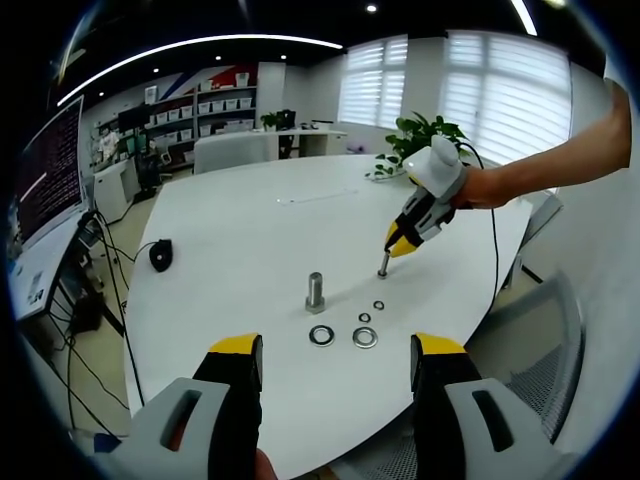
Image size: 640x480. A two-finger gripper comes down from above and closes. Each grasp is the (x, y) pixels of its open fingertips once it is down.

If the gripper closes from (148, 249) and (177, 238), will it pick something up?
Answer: No

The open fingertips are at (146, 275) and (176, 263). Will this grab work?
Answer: No

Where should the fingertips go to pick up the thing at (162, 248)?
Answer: [[148, 260], [176, 251]]

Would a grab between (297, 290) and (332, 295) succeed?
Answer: Yes

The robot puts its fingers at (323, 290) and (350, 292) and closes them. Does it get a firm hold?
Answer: No

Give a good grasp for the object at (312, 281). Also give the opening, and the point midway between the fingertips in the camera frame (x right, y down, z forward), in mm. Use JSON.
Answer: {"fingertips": [[303, 281], [329, 301]], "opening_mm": 55, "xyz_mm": [-20, 68, 306]}

